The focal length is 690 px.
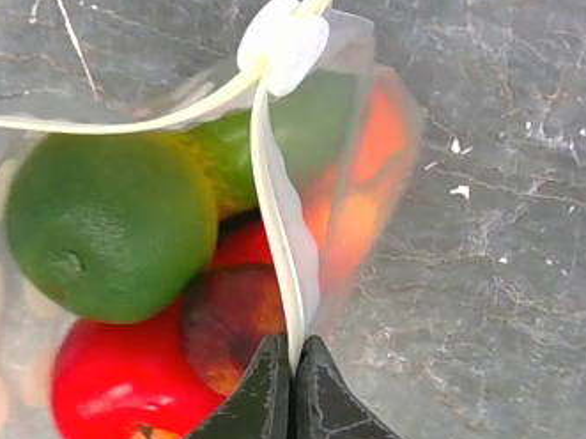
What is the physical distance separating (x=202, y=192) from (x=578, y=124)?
0.24 meters

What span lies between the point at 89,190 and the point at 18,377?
20.9 cm

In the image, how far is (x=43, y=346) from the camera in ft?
1.28

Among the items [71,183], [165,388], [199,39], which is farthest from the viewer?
[199,39]

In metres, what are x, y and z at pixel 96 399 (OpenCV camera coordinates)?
(-0.074, 0.068, 0.256)

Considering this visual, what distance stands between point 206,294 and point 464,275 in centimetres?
19.0

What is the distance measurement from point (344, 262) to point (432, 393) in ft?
0.30

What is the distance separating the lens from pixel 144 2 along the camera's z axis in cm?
38.6

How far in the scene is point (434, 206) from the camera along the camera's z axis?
39.0cm

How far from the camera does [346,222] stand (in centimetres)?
38.5

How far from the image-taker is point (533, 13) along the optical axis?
0.39m

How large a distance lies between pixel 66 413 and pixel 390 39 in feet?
0.84

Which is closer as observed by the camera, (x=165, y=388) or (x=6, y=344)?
(x=165, y=388)

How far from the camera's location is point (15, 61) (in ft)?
1.27

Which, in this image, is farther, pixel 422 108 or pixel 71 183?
pixel 422 108

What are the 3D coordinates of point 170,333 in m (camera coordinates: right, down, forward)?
(-0.046, 0.043, 0.259)

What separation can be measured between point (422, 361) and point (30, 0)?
296mm

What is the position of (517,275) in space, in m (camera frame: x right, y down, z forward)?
(0.128, 0.032, 0.391)

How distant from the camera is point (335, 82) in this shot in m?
0.37

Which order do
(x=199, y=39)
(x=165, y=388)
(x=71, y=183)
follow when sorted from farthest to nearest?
(x=199, y=39)
(x=165, y=388)
(x=71, y=183)

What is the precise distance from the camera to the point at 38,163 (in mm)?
240

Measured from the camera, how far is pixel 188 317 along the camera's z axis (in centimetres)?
25.3
